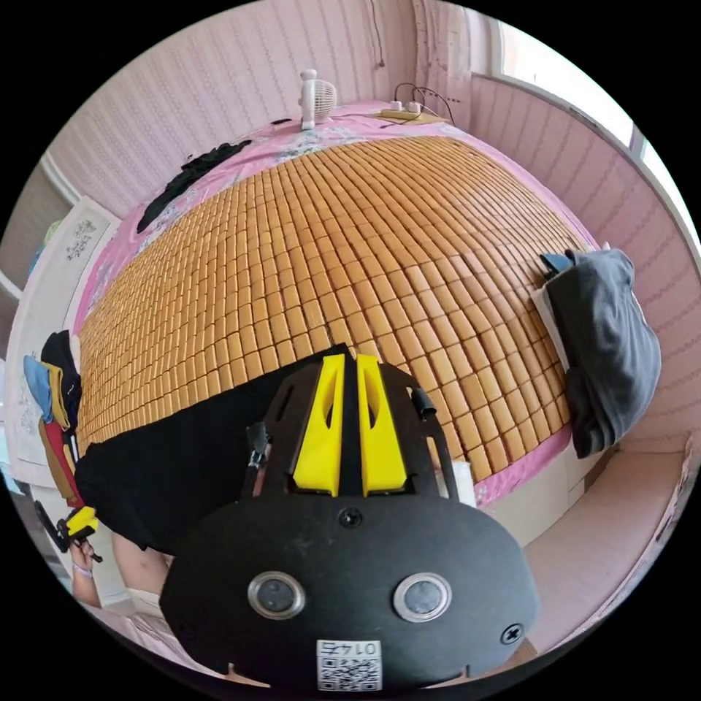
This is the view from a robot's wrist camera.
Prompt: Straight-line distance, the surface at [343, 260] to the surface at [461, 278], in cm? Return JSON.
Response: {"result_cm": 18.8}

Prompt: Check: the surface at [461, 278] nearer than 40 cm to camera? Return JSON.
Response: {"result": true}

Prompt: In the actual world, the surface at [236, 409] is how far from the surface at [425, 304], in cm? Return JSON.
Response: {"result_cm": 30.3}

Prompt: quick q: the surface at [425, 304] under 36 cm from the cam? Return JSON.
Response: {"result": true}

Prompt: Please tell me the depth of the surface at [240, 362] as seen from the camera. Report lengths in cm. Return JSON.
Response: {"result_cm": 27.7}

Prompt: Note to self: check how much farther the surface at [396, 262] is from the camera than the surface at [236, 409]. Report lengths in cm. Return JSON.
Response: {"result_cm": 4.3}

Prompt: What's the camera depth reading for the surface at [357, 295], in cm? Return JSON.
Response: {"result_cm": 28.8}

Prompt: What is the depth value of the surface at [343, 260], in cm? Return JSON.
Response: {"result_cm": 31.0}

